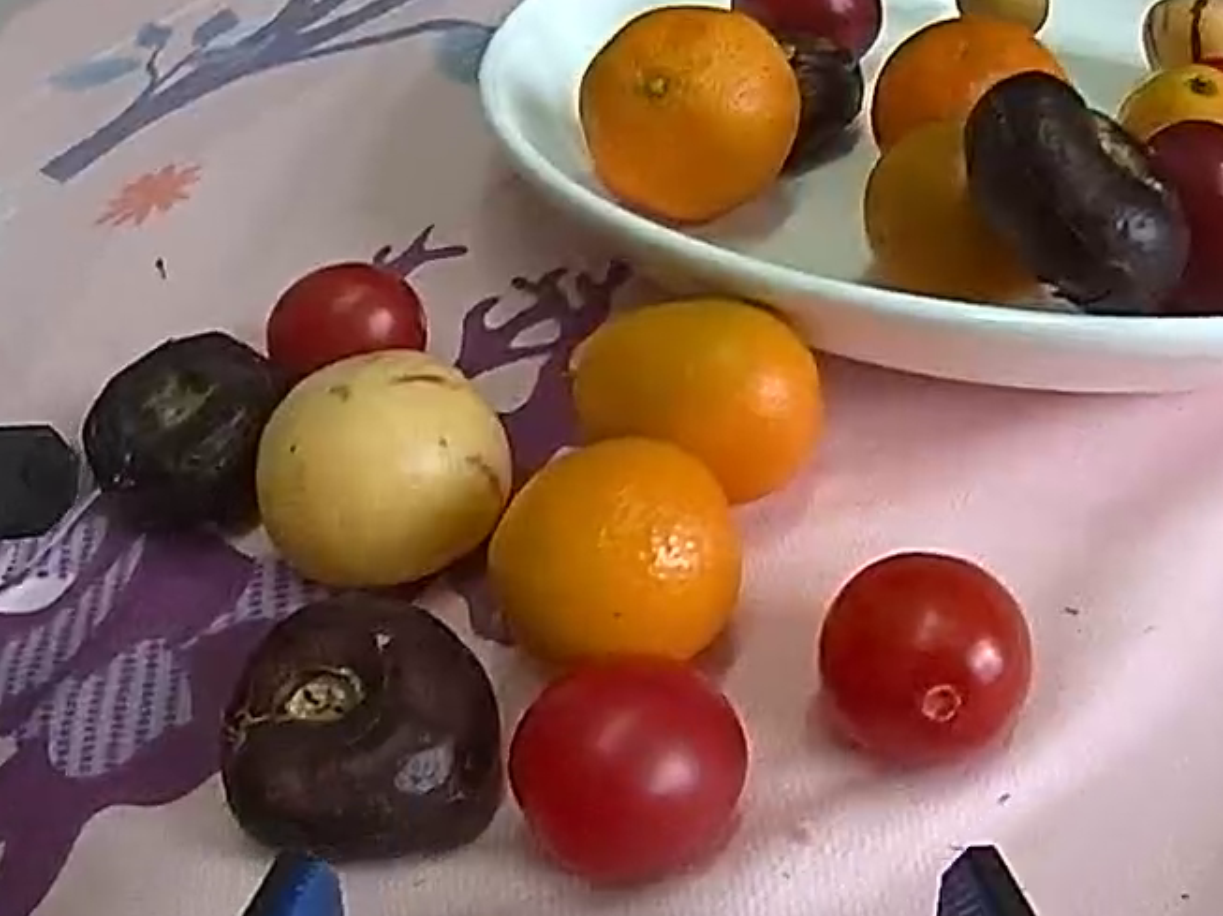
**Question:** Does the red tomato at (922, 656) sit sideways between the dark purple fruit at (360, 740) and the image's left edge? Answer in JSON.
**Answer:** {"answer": "no"}

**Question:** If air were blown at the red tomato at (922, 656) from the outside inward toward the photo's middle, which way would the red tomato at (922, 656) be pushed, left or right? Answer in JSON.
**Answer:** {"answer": "left"}

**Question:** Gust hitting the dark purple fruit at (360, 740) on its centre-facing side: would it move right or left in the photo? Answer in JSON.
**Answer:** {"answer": "left"}

